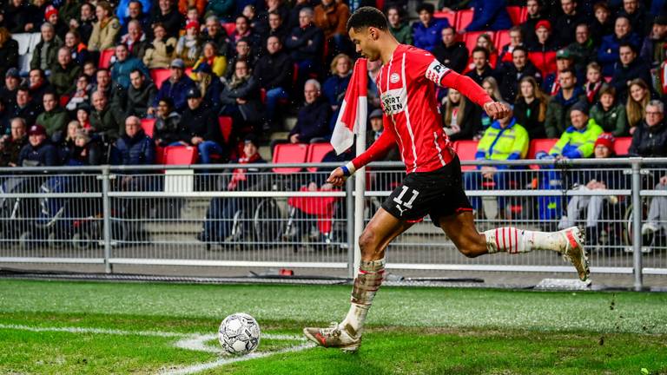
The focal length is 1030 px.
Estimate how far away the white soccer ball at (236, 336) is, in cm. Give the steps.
Endpoints: (217, 334), (261, 334)
Actual size ≈ 29.8 cm
Size in pixels = 261 - 217 = 44 px
Depth = focal length · actual size / size in pixels = 1030 · 29.8 / 44 = 697.6 cm
